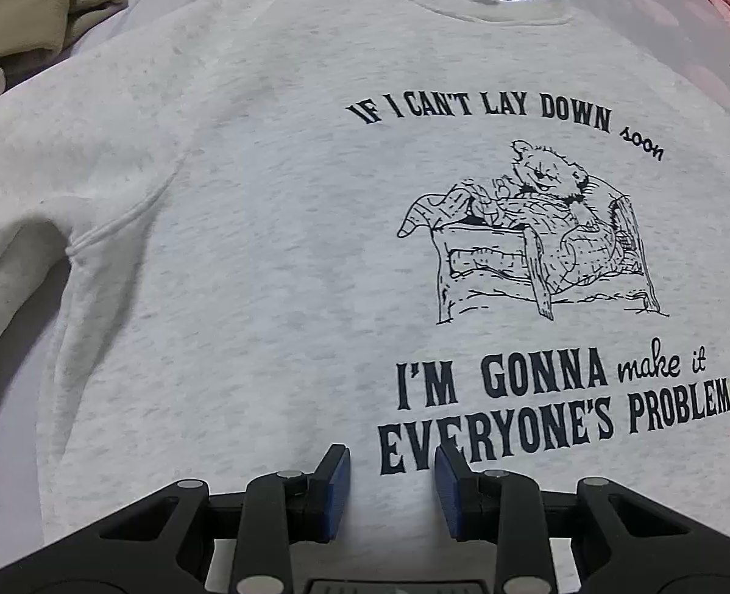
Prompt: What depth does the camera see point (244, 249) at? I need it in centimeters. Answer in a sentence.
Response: From the viewpoint of this photo, point (244, 249) is 19.7 centimeters away.

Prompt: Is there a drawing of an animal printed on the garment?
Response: Yes, a bear is drawn on it.

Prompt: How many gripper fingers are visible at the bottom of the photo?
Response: Two fingers

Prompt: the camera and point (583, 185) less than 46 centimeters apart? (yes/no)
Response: Yes

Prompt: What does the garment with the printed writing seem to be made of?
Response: Soft knitted fabric

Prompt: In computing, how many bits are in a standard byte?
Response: Eight bits

